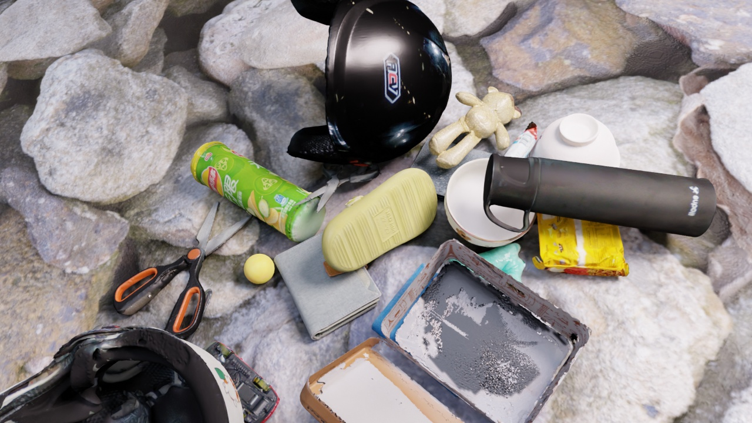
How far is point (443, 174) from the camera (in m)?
0.757
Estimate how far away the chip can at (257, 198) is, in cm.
77.9
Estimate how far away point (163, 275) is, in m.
0.744
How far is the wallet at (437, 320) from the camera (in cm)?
63.6
